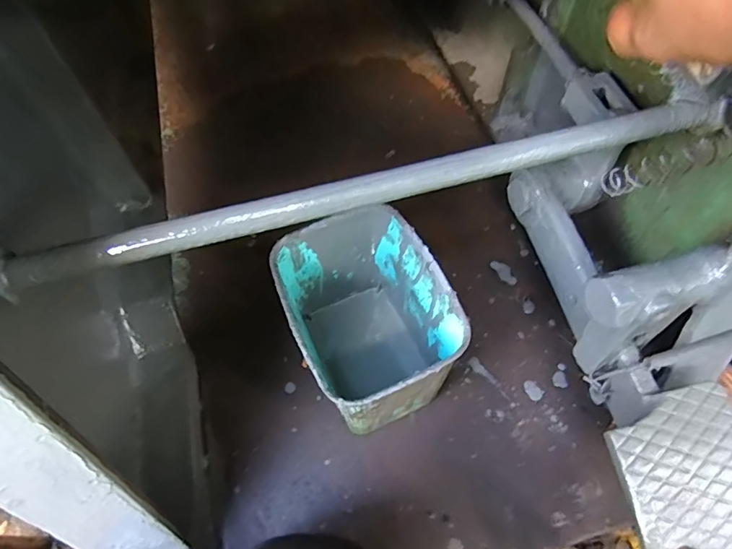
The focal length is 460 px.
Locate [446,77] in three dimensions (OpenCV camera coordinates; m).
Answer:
(0.134, -0.329, 0.769)

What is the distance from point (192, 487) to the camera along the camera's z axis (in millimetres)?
429

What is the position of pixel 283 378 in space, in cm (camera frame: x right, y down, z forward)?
(-8.6, 10.8, 48.1)

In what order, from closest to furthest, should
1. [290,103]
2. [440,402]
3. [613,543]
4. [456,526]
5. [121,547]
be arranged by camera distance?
1. [121,547]
2. [456,526]
3. [440,402]
4. [613,543]
5. [290,103]

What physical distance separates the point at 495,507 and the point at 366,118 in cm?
62.6

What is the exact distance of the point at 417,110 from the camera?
79.8 centimetres

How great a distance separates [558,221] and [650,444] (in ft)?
0.637

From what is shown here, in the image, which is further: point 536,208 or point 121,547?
point 536,208

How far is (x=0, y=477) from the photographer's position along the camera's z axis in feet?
0.789

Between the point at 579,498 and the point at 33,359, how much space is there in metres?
0.509

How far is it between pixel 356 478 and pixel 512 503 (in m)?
0.144

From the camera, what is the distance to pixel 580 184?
423 mm

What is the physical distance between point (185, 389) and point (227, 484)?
0.330 ft

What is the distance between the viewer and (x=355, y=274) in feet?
1.573

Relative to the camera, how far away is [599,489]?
1.399 ft

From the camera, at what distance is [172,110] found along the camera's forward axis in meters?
0.697

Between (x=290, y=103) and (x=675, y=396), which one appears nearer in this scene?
(x=675, y=396)

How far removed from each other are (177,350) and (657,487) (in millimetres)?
428

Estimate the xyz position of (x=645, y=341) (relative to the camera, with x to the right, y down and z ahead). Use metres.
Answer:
(0.214, 0.051, 0.352)

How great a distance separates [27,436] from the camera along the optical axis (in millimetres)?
225

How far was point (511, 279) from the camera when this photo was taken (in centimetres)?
53.9

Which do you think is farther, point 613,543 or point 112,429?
point 613,543

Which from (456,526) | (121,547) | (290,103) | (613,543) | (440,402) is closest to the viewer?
(121,547)
